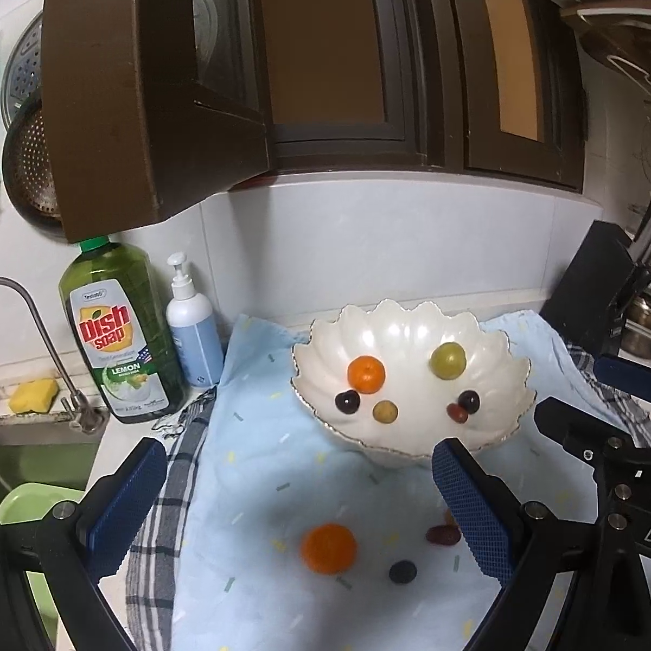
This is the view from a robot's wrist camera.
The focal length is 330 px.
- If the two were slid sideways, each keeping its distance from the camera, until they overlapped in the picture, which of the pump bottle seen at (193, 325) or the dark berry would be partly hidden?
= the pump bottle
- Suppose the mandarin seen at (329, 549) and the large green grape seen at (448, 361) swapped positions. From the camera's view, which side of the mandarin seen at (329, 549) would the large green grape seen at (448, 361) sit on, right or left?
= left
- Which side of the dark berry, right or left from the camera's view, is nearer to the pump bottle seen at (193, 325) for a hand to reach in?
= left
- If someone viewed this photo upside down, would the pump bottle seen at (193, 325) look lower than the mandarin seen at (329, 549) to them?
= yes
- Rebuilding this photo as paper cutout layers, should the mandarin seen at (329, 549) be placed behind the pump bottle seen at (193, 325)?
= no
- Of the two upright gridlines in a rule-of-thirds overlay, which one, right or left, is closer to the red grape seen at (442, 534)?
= right
